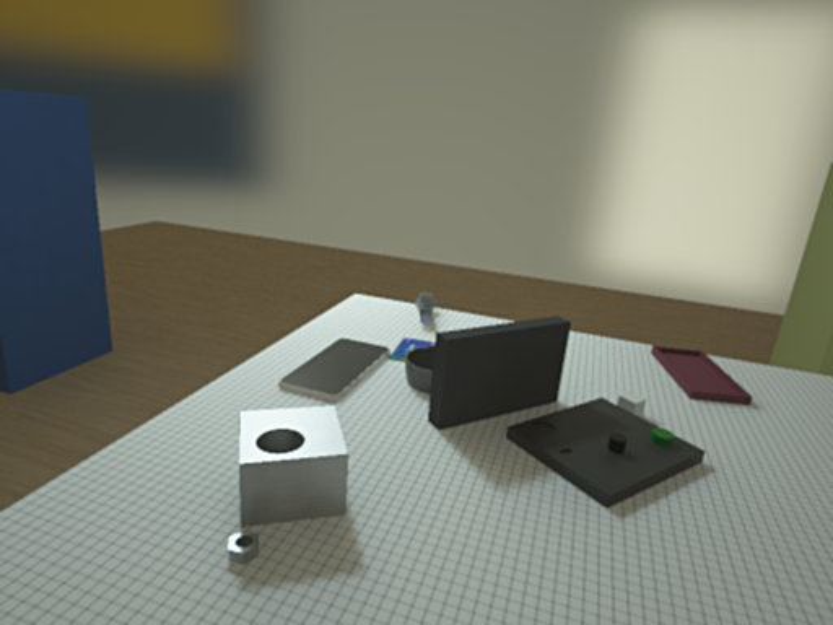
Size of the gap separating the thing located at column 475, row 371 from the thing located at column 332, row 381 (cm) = 10.0 centimeters
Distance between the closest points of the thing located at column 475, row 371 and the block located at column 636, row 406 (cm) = 6.5 centimeters
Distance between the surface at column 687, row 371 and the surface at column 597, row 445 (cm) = 29.6 centimeters
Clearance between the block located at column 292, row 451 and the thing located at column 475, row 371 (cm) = 11.6 centimeters
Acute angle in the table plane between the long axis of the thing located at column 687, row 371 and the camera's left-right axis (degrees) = 86 deg
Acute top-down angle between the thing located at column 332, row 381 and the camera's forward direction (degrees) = 18 deg
